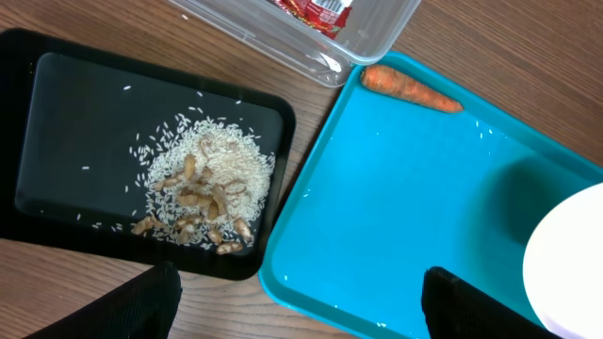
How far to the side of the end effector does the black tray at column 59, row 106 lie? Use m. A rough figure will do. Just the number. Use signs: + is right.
-0.24
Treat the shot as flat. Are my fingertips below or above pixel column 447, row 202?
below
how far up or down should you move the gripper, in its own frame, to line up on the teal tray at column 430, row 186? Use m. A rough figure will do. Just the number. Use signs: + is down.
0.10
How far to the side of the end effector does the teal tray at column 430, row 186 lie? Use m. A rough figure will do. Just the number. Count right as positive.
0.15
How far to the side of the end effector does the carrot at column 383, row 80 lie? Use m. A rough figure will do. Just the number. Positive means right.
0.08
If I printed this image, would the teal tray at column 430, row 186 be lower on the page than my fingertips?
no
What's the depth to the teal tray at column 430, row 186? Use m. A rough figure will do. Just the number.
0.36
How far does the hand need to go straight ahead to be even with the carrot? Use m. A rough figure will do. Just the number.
0.25
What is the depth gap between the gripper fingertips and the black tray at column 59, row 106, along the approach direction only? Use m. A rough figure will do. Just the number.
0.23
